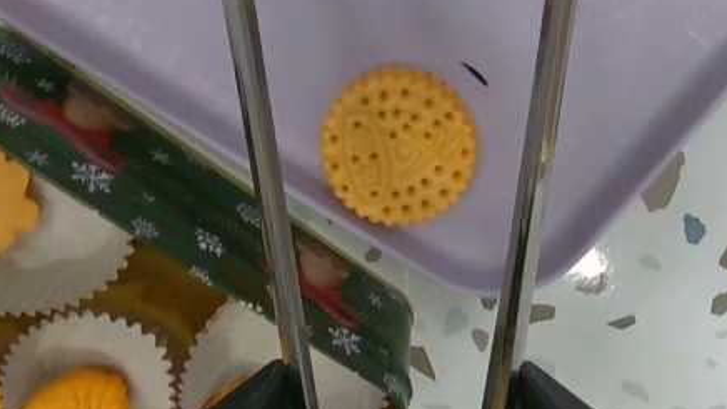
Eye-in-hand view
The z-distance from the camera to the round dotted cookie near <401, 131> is 19.4 cm.
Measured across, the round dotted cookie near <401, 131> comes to 4.6 cm.
